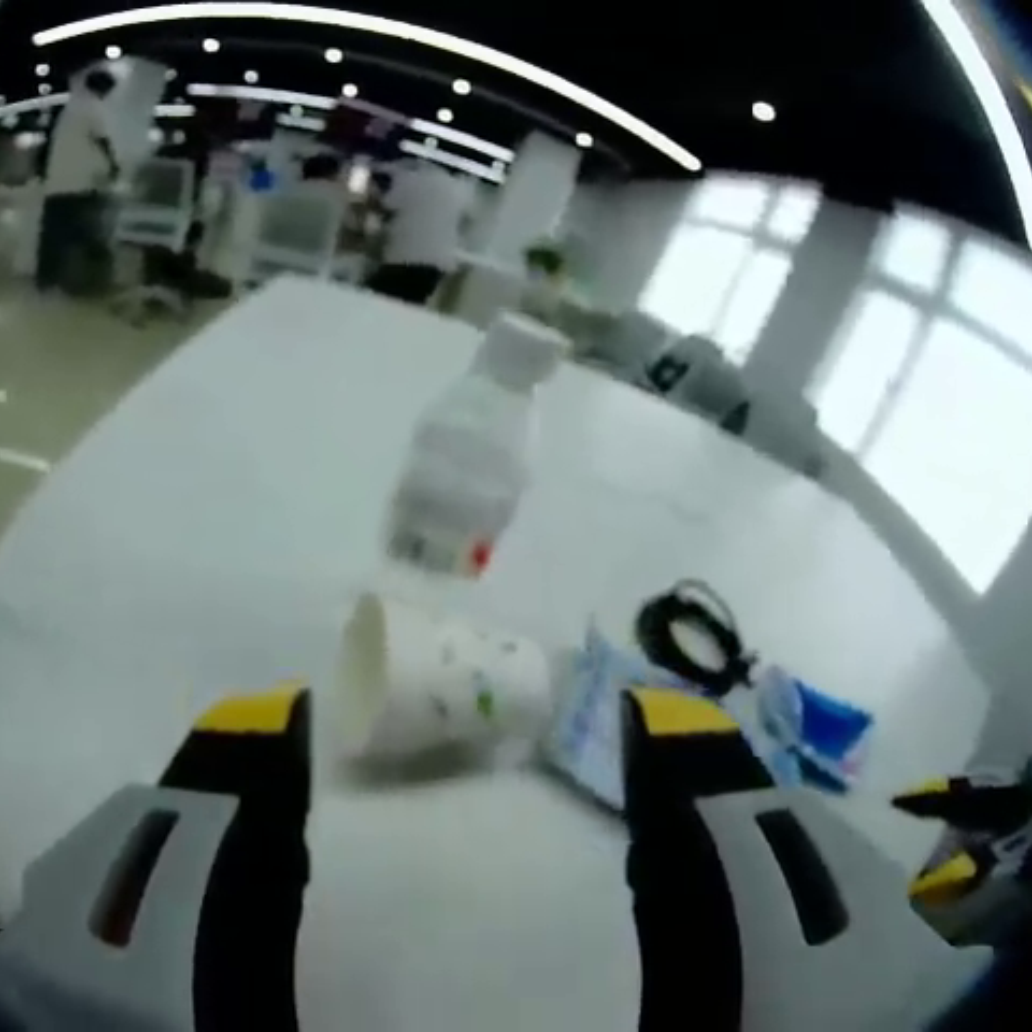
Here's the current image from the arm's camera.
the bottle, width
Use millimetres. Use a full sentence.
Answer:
Width-wise, the bottle comes in at 47mm.
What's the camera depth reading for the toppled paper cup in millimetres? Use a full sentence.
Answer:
The toppled paper cup has a depth from the camera of 163mm.
